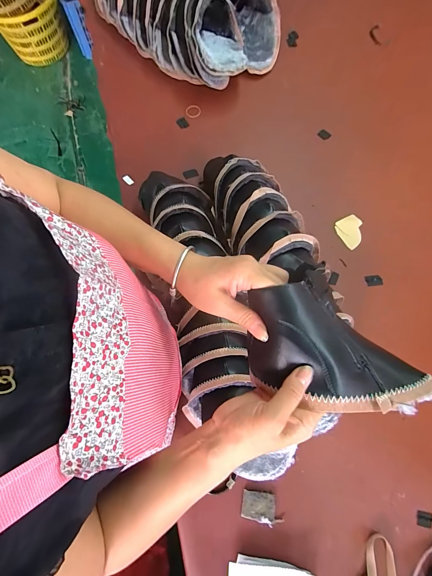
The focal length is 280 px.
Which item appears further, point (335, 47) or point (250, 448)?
point (335, 47)

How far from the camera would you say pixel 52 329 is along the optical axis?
198 mm

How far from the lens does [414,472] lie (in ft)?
2.031

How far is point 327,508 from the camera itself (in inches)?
22.75

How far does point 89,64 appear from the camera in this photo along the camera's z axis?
2.273 metres

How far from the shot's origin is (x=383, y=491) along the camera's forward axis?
603mm

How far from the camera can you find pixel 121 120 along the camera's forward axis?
3.250 ft

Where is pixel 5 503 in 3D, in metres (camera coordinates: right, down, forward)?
(-0.122, 0.125, 0.146)

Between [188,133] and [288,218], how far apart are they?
19.57 inches

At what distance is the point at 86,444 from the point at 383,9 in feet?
5.192

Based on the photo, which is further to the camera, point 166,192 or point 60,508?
point 166,192

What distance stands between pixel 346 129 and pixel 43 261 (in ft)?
3.262

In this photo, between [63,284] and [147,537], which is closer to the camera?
[63,284]

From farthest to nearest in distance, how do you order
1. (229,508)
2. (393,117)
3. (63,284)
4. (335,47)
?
(335,47)
(393,117)
(229,508)
(63,284)

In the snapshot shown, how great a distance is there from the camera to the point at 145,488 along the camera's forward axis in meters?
0.297

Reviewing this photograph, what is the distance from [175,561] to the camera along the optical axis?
1.095 meters

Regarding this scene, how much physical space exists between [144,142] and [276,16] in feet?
1.842

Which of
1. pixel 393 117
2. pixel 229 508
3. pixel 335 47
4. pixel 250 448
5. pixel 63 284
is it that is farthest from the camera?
pixel 335 47

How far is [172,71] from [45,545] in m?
1.190

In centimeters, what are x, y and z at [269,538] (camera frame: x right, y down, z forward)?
(10.9, 52.6, 54.7)

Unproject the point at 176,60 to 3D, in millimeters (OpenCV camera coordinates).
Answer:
(-129, -694, 959)

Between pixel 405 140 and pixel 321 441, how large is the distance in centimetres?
87.0

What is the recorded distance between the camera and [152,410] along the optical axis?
40.4 centimetres
